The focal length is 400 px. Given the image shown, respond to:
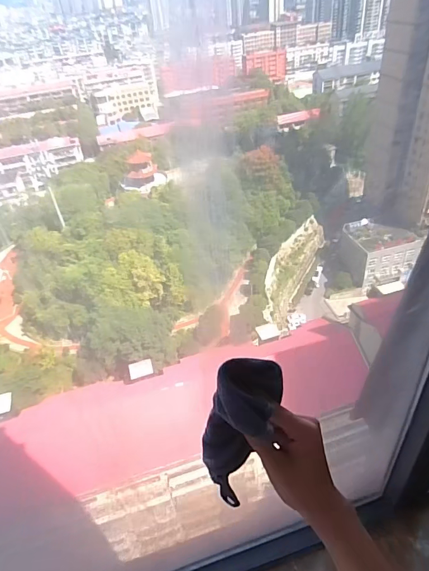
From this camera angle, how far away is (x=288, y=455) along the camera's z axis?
1.221ft

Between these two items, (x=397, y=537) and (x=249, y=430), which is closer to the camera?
(x=249, y=430)

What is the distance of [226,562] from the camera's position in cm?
64.4

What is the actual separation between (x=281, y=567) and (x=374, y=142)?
0.651 meters

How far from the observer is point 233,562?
644 mm

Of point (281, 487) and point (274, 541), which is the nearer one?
point (281, 487)

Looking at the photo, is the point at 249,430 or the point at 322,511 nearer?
the point at 249,430

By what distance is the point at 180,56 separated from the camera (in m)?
0.220

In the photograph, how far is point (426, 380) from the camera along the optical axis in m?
0.500

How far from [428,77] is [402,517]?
27.42 inches

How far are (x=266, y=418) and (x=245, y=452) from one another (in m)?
0.076

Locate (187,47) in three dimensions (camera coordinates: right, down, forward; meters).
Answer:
(-0.015, -0.131, 0.218)

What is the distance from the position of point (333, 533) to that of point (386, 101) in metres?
0.408

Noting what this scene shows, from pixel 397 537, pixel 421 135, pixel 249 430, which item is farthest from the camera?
pixel 397 537

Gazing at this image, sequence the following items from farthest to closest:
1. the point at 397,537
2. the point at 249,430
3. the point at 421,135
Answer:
the point at 397,537
the point at 421,135
the point at 249,430

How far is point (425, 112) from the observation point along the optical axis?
357 mm

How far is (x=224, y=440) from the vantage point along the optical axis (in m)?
0.392

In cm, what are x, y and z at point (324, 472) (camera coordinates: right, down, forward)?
(10.6, 18.0, 38.1)

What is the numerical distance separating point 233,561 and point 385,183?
62.1 centimetres

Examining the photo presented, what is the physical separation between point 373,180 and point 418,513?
619 millimetres

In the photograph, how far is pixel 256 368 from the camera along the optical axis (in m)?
0.356

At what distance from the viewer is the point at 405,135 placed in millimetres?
376

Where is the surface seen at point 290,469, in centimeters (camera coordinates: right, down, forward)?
(7.1, 17.2, 37.0)
